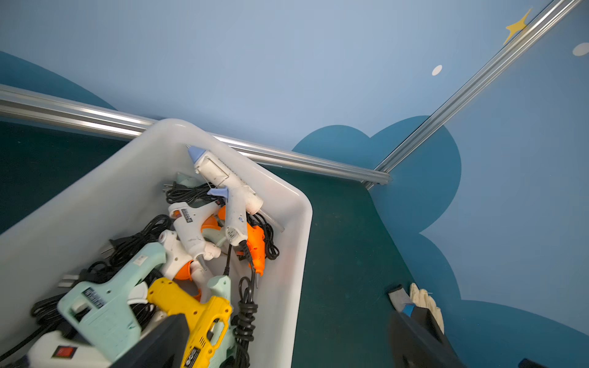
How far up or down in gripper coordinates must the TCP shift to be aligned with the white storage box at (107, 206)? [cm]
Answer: down 4.3 cm
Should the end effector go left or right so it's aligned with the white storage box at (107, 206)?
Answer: left
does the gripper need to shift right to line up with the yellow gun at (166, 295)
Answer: no
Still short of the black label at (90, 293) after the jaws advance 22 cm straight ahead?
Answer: no
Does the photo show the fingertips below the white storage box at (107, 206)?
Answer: yes
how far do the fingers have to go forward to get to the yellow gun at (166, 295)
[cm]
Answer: 12.2 cm
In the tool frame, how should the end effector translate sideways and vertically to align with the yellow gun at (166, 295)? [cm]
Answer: left 16.0 cm; down 13.6 cm
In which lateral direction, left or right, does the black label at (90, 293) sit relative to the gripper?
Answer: left
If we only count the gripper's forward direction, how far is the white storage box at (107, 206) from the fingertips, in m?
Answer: 0.175 m
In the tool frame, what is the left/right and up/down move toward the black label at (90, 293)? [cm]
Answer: left 22.2 cm; down 10.2 cm
